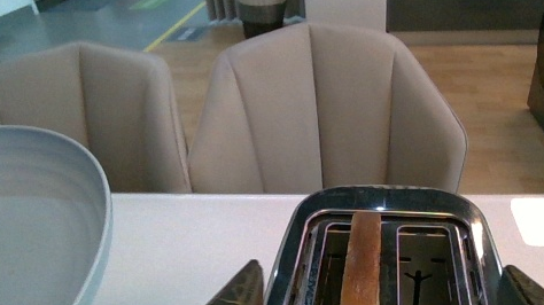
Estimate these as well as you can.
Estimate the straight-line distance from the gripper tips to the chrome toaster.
Close to 0.264 meters.
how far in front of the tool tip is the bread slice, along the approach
I'd say 0.101 meters.
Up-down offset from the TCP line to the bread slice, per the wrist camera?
Just 0.108 meters down.
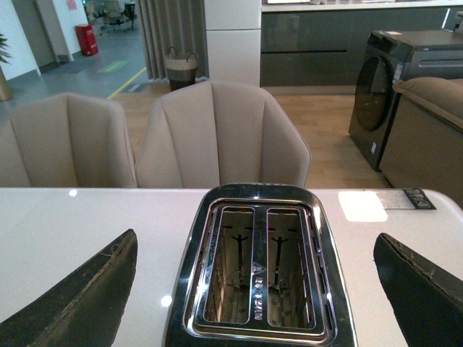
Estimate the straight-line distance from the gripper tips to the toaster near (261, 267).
Close to 0.182 meters.
